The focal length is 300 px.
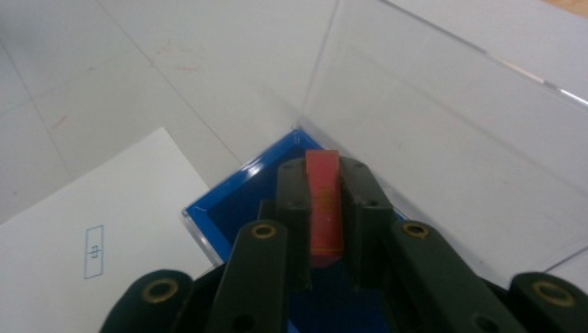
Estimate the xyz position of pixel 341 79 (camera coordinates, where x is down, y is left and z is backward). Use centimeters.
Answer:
(-6.6, -3.7, -23.0)

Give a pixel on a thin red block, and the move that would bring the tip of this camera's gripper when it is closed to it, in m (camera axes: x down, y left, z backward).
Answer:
(326, 208), offset (0.007, -0.001, 0.020)

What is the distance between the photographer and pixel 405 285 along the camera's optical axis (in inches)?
2.37

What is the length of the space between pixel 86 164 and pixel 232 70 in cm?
12.5

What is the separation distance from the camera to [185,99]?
0.750 feet

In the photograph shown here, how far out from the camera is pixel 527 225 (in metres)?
0.167

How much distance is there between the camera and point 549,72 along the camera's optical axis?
22.6 centimetres

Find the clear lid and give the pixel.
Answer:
[431,125]

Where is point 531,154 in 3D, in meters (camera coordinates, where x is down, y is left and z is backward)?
(-0.007, -0.150, -0.189)

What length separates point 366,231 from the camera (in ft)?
0.245

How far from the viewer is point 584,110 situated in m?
0.204

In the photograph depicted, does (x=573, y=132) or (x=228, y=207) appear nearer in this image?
(x=228, y=207)

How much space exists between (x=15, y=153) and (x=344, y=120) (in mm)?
233

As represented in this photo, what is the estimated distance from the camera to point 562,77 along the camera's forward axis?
0.223m

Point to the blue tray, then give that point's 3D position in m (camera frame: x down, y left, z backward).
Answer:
(237, 201), at (0.020, 0.031, -0.166)

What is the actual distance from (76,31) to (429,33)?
31.7cm

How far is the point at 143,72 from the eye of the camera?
0.246 meters

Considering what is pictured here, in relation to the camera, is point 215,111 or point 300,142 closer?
point 300,142

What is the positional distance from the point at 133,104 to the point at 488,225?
25.2 cm

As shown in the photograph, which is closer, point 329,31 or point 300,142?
point 300,142
